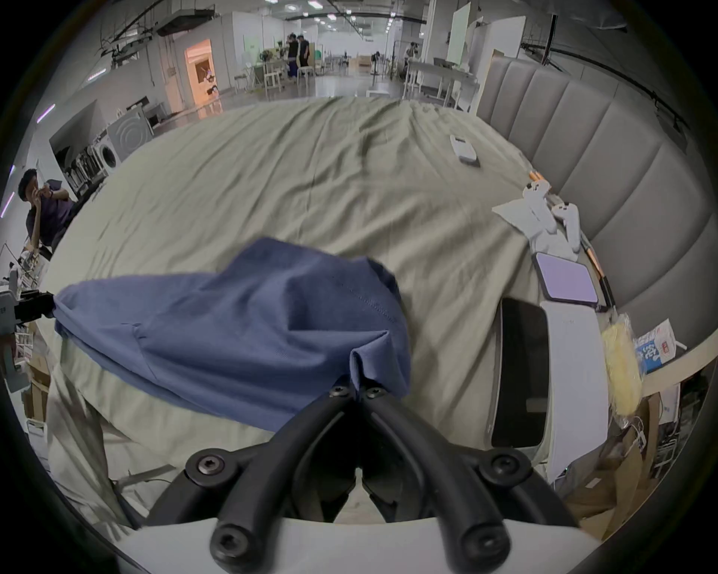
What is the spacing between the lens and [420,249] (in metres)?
0.235

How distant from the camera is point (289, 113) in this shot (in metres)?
0.498

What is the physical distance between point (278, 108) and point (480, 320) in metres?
0.873

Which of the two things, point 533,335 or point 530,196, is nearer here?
point 533,335

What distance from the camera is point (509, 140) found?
0.490 m

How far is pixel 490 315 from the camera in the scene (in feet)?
0.637

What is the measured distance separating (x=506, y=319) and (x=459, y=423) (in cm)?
11.5

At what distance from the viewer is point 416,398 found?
15.8cm

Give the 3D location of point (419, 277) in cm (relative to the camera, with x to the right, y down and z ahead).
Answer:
(6.3, -1.1, 21.6)

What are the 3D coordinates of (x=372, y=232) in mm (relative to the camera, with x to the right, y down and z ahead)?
(16, -65, 244)

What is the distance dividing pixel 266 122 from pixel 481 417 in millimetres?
781

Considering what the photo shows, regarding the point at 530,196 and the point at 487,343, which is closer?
the point at 487,343

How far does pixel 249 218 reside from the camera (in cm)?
24.9

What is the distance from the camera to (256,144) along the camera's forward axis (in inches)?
14.61

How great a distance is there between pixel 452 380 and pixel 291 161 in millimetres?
403

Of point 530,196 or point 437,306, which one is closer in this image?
point 437,306

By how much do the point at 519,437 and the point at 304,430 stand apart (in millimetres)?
201

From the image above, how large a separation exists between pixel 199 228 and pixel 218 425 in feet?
0.830

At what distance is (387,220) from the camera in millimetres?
256

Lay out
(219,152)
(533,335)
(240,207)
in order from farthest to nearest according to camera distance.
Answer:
1. (219,152)
2. (240,207)
3. (533,335)

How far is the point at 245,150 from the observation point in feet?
1.173

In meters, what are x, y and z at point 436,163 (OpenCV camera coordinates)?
(0.148, -0.237, 0.344)

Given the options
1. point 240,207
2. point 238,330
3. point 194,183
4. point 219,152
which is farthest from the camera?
point 219,152
